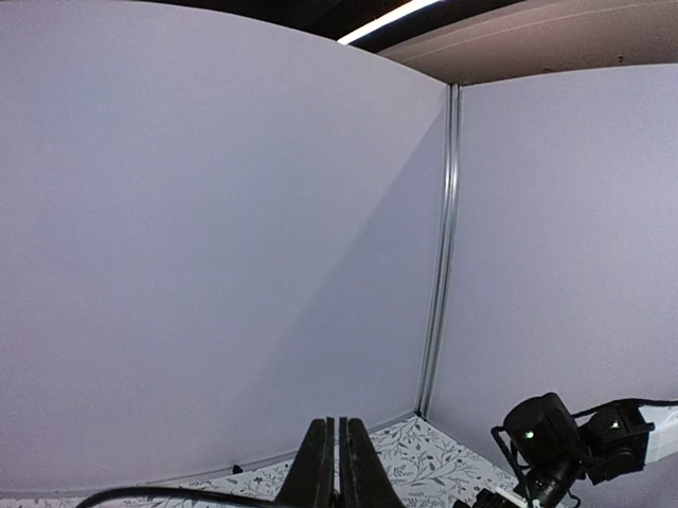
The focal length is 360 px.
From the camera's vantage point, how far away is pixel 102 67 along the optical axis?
0.464 m

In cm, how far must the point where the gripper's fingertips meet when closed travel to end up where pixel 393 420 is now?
95.3

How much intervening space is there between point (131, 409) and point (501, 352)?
2.714 ft

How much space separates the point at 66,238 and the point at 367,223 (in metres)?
0.608

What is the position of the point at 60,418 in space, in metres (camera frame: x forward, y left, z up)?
(0.492, 0.518, -0.319)

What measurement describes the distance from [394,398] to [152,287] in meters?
0.698

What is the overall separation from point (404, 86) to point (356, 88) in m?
0.147

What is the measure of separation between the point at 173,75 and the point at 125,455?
73.5cm

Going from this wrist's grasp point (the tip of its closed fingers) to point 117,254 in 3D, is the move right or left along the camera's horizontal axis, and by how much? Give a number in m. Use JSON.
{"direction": "left", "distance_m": 0.371}

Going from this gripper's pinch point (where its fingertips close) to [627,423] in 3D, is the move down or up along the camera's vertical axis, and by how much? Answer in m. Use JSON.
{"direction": "down", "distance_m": 0.142}

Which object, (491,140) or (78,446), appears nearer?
(78,446)

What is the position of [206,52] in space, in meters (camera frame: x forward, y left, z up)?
(0.556, 0.234, 0.355)

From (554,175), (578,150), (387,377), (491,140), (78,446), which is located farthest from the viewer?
(387,377)

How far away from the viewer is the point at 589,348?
60.4cm

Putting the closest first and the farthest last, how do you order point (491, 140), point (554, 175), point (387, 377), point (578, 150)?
point (578, 150), point (554, 175), point (491, 140), point (387, 377)

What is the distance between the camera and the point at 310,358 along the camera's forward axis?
77.3 centimetres

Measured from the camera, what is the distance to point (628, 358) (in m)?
0.527

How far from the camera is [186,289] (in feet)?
2.002

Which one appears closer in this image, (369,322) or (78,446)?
(78,446)

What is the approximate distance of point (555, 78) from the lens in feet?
2.129

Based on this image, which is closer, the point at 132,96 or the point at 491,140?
the point at 132,96

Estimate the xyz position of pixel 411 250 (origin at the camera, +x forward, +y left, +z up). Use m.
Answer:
(0.888, -0.188, -0.002)

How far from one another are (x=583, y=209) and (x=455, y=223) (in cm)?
35.9

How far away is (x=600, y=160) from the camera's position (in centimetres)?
58.5

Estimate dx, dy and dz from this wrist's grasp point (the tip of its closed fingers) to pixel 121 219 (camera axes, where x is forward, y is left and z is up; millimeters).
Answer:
(439, 360, 102)

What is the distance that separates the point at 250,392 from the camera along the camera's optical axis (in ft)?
2.308

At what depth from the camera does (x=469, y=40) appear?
8.390ft
